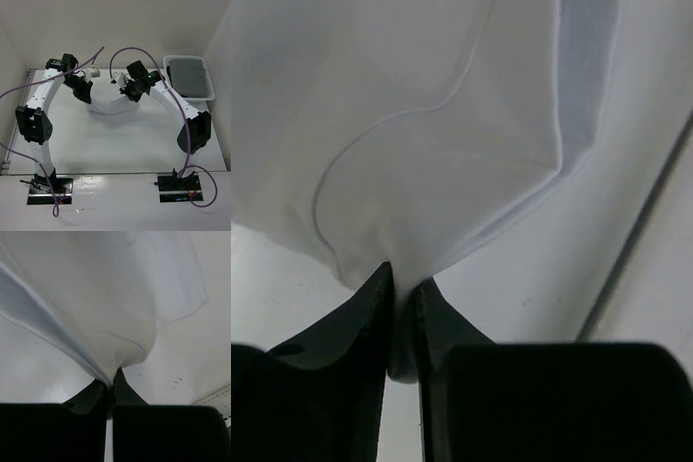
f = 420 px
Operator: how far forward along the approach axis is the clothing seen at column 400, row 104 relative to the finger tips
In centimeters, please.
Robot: approx. 18.4 cm
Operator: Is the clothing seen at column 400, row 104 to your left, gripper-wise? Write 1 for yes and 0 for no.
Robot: 1
